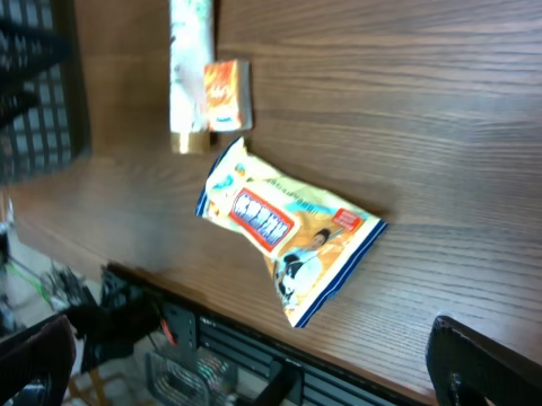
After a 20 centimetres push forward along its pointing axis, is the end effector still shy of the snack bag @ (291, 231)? Yes.
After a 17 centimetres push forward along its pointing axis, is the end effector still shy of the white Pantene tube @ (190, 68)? Yes.
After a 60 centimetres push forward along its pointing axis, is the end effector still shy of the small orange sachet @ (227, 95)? No.
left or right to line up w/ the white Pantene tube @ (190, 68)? left
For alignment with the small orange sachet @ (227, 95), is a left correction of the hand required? Yes.
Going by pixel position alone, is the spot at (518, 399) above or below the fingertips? Below.
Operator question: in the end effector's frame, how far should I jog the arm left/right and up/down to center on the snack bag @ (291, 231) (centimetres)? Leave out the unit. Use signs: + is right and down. (4.2, 11.0)
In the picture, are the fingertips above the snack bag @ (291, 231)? No.
